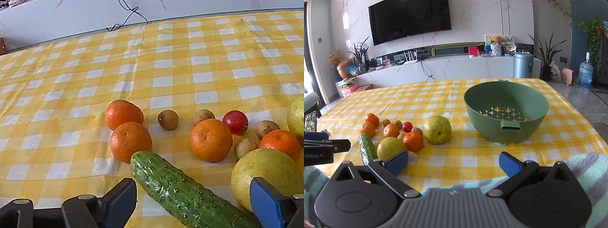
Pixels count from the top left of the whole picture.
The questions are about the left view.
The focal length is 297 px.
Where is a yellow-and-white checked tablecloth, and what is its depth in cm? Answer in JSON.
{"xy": [223, 54], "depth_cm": 51.2}
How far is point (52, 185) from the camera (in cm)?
31.2
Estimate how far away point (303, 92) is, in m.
0.40
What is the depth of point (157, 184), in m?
0.26
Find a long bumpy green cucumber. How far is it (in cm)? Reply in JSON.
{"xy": [197, 205], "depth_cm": 23.9}
